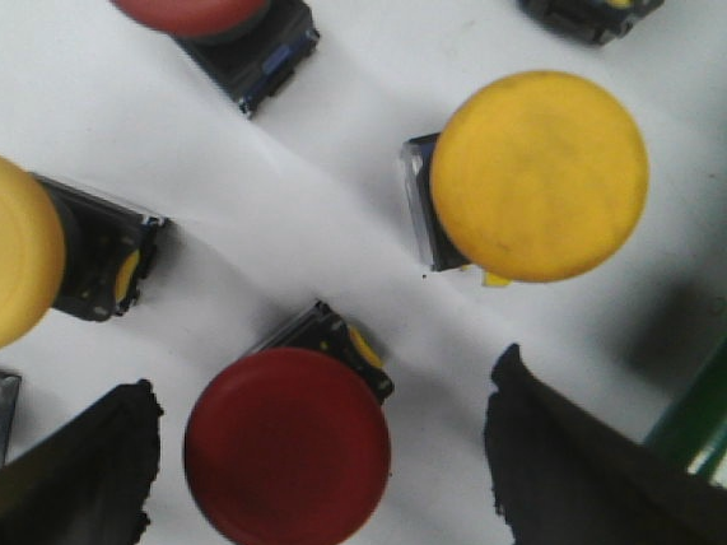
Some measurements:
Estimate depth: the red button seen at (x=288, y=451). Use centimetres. The red button seen at (x=288, y=451) appears at a camera distance of 11.3 cm.
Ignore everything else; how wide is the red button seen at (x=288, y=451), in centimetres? The breadth of the red button seen at (x=288, y=451) is about 3.8 cm.
